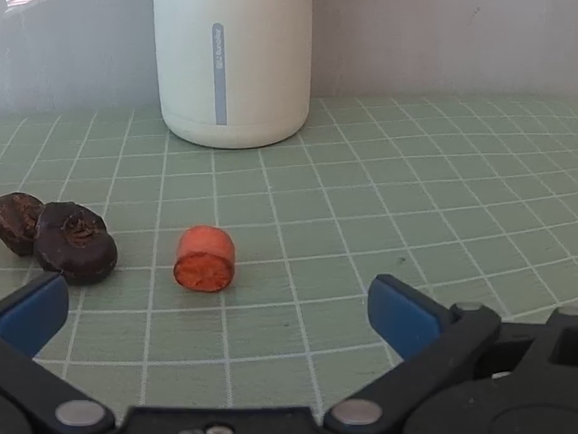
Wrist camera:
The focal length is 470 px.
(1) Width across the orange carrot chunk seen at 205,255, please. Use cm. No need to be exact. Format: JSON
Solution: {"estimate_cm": 3}
